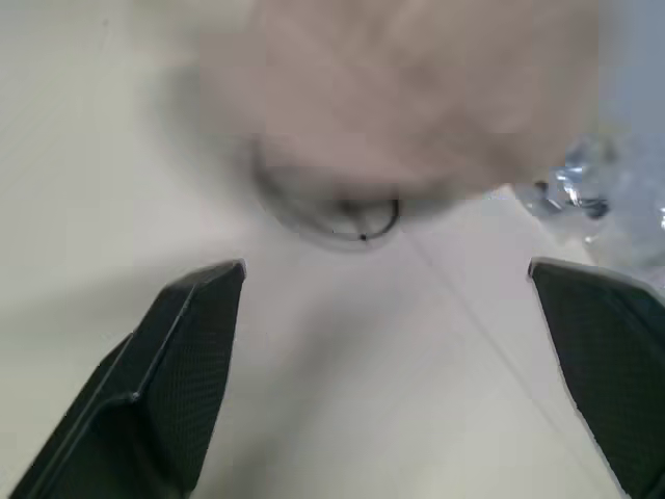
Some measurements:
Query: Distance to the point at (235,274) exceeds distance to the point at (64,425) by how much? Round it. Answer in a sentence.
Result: In this image, the point at (235,274) is behind the point at (64,425) by roughly 4 centimeters.
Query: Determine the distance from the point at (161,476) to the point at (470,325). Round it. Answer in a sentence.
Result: The segment joining the point at (161,476) and the point at (470,325) has a length of 26 centimeters.
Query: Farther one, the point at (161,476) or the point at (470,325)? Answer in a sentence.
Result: Of the point at (161,476) and the point at (470,325), the more remote from the camera is the point at (470,325).
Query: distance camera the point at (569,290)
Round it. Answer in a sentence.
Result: Seen from the camera, the point at (569,290) lies at a depth of 9 centimeters.
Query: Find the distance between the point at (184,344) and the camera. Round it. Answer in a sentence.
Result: Measured from the camera, the point at (184,344) is 7 centimeters away.
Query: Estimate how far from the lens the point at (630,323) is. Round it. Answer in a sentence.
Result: The z-distance from the camera to the point at (630,323) is 7 centimeters.
